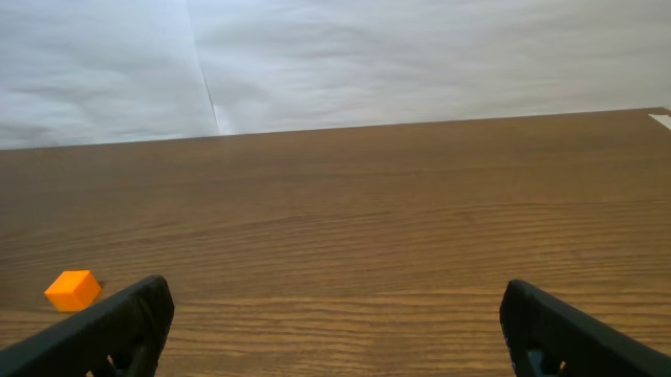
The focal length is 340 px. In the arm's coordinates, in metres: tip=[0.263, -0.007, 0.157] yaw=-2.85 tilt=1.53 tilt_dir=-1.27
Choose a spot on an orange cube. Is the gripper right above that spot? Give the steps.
Orange cube: pixel (73, 291)
Spot straight below the gripper: below the picture
Gap right in the picture ≈ -0.250 m
Gap up in the picture ≈ 0.144 m
Picture right, in the arm's axes = (cos(yaw), sin(yaw)) = (cos(-2.85), sin(-2.85)) = (-0.958, -0.287)
Picture up, in the arm's axes = (-sin(yaw), cos(yaw)) = (0.287, -0.958)
Move = gap right * picture right + gap up * picture up = -0.250 * (-0.958, -0.287) + 0.144 * (0.287, -0.958) = (0.281, -0.066) m
Goal = tip + move = (0.263, -0.007) + (0.281, -0.066) = (0.544, -0.073) m
Length of the move = sqrt(0.281^2 + (-0.066)^2) = 0.289 m
Lined up (within 0.02 m)? 0.289 >= 0.02, so no
